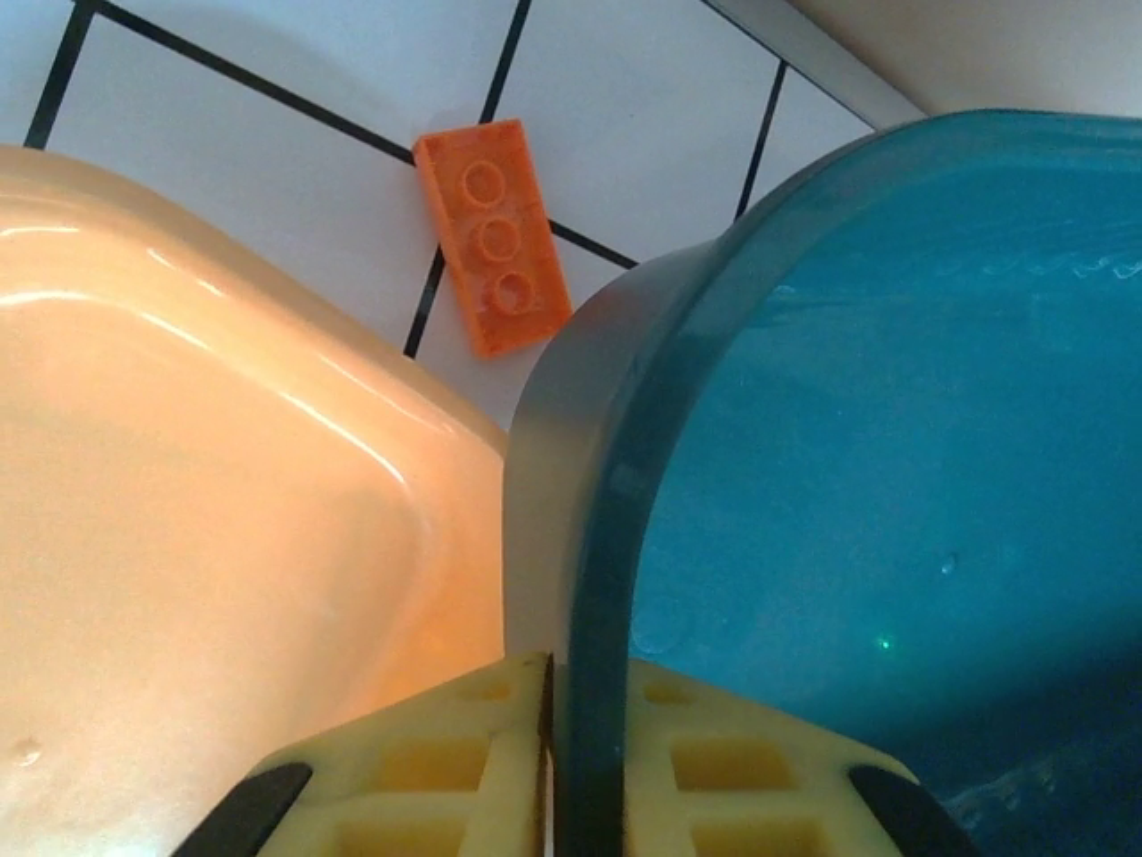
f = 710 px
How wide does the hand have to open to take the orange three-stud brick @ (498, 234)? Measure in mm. 33 mm
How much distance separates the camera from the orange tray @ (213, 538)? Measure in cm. 18.7 cm
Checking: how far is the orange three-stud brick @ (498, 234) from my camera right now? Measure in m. 0.207 m
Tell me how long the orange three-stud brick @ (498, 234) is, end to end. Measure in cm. 6.4 cm
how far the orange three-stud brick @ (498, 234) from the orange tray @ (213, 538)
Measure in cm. 11.5 cm
